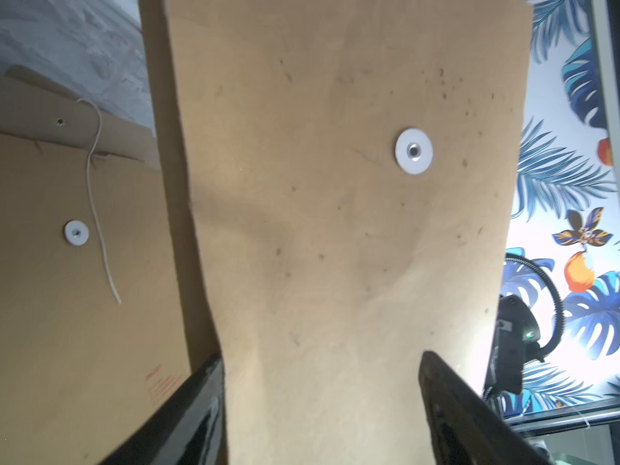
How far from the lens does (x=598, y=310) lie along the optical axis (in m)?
0.621

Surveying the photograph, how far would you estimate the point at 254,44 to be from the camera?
10.1 centimetres

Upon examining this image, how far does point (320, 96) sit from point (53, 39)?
1.220 feet

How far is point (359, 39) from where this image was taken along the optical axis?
124 millimetres

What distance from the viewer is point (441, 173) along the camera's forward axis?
0.514 ft

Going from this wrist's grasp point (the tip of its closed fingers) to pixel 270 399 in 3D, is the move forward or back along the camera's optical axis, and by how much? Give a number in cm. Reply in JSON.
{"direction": "forward", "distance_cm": 2.5}

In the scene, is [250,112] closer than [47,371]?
Yes

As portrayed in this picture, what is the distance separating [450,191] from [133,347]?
367mm

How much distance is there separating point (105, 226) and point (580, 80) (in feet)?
3.194

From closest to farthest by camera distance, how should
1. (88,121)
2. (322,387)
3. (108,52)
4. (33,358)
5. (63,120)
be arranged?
1. (322,387)
2. (33,358)
3. (63,120)
4. (88,121)
5. (108,52)

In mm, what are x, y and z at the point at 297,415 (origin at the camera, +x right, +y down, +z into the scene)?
(-6, 83, 132)

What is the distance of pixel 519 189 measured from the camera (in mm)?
615

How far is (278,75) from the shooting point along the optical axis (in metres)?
0.111

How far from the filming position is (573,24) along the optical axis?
552mm

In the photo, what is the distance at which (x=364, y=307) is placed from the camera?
0.461ft

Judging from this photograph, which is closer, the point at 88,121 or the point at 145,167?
the point at 88,121

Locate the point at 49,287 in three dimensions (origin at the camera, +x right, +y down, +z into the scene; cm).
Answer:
(-23.4, 4.6, 25.2)

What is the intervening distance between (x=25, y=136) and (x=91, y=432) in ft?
0.870

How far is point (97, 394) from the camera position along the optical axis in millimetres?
275

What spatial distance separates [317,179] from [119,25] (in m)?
0.497

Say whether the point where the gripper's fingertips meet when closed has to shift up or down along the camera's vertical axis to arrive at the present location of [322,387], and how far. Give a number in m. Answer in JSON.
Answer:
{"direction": "down", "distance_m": 0.028}

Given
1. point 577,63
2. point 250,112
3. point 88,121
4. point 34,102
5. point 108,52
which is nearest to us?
point 250,112

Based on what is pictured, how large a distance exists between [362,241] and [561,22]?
33.27 inches

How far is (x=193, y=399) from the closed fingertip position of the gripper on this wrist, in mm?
44

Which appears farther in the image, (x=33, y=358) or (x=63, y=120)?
(x=63, y=120)

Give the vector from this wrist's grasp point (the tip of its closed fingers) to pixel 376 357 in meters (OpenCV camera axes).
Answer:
(0.031, 0.018, 0.047)

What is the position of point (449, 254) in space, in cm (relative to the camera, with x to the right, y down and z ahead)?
(8.8, 1.3, 16.0)
